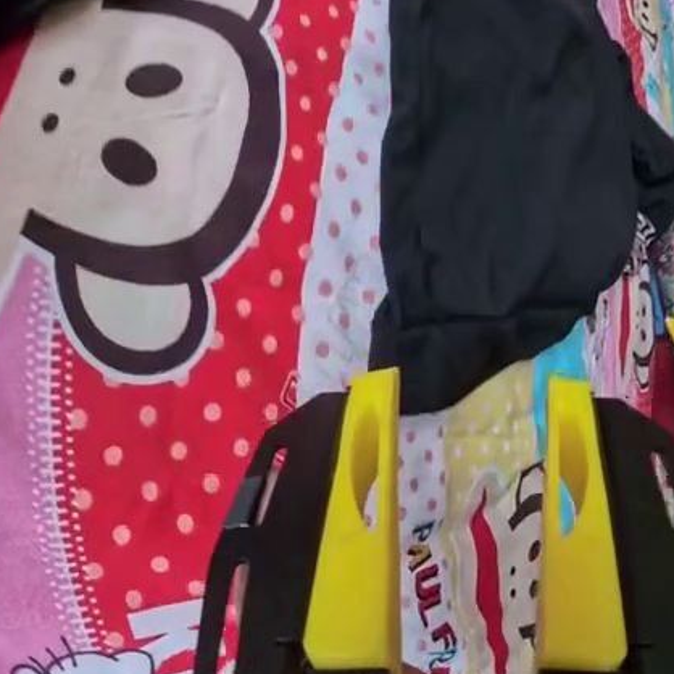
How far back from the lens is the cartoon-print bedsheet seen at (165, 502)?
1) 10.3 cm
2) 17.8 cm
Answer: 2)
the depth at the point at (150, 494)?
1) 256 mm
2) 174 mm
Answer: 2)
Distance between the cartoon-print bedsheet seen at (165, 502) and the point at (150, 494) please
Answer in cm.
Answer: 0.7 cm
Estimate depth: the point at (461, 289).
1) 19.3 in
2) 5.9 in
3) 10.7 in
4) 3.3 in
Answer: 3)
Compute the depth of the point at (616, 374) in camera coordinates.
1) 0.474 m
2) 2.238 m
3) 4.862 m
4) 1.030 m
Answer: 1)
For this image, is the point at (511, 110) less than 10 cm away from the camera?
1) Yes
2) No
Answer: 2)
